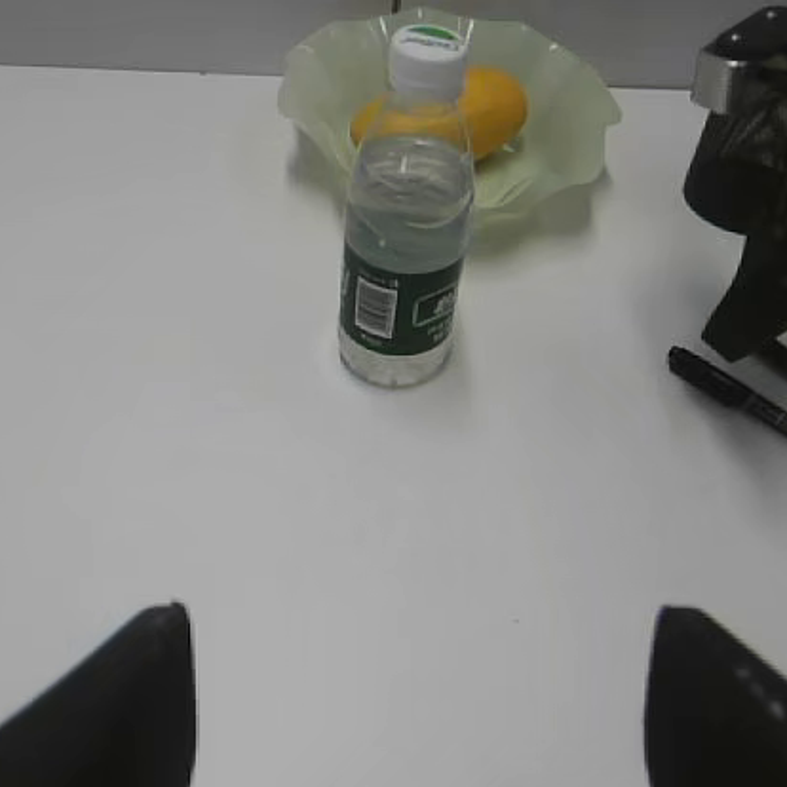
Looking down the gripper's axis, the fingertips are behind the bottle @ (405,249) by 12.5 in.
